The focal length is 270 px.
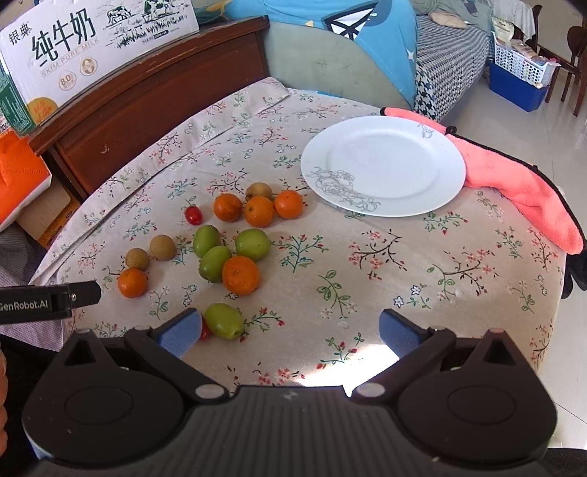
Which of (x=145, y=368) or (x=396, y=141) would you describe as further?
(x=396, y=141)

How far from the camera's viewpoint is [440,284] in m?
0.223

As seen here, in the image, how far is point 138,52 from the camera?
0.331m

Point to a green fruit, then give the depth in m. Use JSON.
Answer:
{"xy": [224, 320], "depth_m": 0.212}

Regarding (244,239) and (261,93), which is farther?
(261,93)

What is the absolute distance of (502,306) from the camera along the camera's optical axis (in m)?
0.196

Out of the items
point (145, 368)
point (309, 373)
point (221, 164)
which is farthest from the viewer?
point (221, 164)

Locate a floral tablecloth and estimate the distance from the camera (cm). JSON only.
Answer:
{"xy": [367, 294], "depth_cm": 22.9}

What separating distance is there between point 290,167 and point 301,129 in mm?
105

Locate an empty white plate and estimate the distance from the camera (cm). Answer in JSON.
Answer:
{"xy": [385, 165], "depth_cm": 31.9}

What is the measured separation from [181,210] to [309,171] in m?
0.169

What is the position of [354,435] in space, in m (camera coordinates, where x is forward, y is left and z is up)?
(0.043, -0.013, -0.036)

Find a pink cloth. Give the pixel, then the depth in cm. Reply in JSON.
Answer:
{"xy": [521, 191], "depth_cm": 24.0}

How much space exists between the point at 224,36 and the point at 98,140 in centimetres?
29.1

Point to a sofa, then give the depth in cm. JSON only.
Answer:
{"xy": [330, 59], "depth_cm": 42.9}

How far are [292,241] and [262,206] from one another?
4.8cm

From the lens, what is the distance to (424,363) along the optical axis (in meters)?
0.065

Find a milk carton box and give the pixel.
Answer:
(92, 40)

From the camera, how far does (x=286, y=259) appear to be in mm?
262

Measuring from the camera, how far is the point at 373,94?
43.3cm

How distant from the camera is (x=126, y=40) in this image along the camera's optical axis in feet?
0.986

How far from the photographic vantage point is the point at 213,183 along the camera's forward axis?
1.156ft

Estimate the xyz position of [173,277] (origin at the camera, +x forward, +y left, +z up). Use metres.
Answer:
(0.272, 0.123, -0.033)
